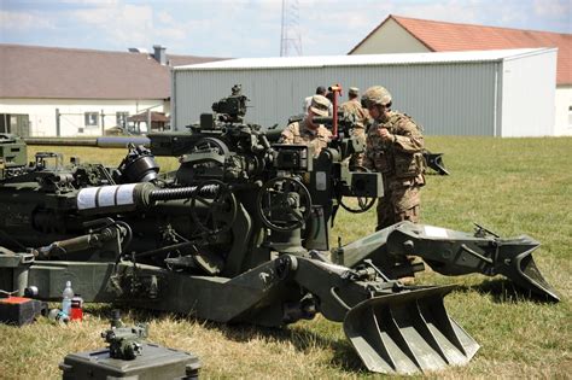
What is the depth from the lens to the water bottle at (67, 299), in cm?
766.8
